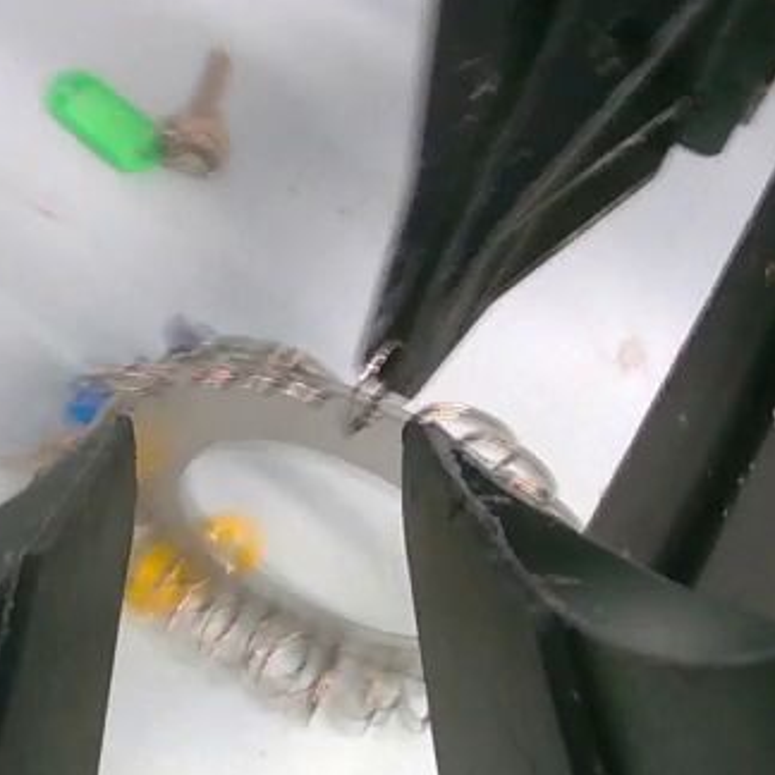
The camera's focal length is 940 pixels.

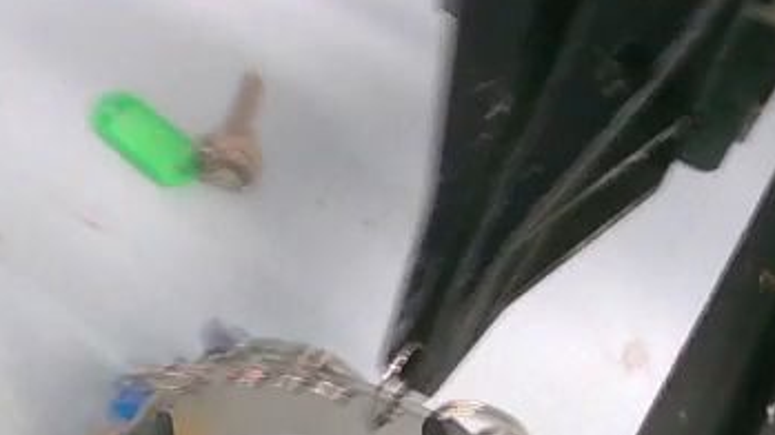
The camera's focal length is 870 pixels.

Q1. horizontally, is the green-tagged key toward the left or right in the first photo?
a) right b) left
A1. b

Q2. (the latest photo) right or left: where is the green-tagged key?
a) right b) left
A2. b

